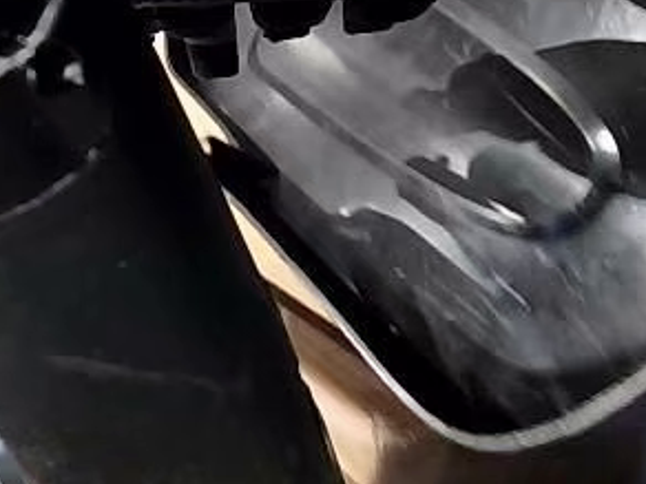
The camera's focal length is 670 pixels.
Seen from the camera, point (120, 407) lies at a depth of 8 cm.
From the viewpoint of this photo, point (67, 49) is 6 cm away.
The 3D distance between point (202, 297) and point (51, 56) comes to 3 cm.
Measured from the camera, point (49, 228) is 6 cm away.
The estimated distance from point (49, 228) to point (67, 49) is 2 cm.
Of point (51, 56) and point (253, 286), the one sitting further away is point (253, 286).
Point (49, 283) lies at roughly 7 cm from the camera.
